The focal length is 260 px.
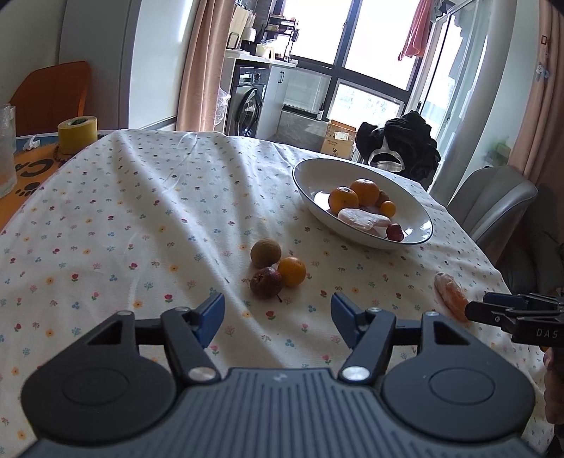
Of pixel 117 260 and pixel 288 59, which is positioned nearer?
pixel 117 260

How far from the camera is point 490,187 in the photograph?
924 millimetres

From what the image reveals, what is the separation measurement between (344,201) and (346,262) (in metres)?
0.087

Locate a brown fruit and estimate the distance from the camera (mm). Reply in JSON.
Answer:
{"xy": [264, 252], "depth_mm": 233}

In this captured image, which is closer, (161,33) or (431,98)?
(161,33)

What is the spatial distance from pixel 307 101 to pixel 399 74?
1084 mm

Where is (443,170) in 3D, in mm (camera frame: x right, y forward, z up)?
(877, 1168, 341)

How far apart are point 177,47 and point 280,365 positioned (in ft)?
3.885

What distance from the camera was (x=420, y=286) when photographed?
0.269 meters

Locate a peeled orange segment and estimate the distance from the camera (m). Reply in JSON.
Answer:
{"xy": [451, 296], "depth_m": 0.247}

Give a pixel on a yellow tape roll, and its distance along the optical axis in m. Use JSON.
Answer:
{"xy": [77, 131], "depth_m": 0.326}

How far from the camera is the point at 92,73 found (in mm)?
672

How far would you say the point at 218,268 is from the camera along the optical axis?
21.9 centimetres

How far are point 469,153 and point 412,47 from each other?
44.83 inches

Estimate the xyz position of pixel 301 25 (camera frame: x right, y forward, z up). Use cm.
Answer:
(25.0, 217.3, 228.0)

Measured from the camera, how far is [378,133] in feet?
3.824

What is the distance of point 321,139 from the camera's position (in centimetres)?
276.1

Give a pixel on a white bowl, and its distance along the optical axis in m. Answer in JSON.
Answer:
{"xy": [416, 210], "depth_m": 0.358}

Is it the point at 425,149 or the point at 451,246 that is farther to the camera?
the point at 425,149

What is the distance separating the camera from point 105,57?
2.092ft

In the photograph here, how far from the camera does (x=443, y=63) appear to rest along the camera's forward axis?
58.83 inches

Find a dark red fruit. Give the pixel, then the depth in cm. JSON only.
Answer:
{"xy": [266, 282], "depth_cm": 20.6}
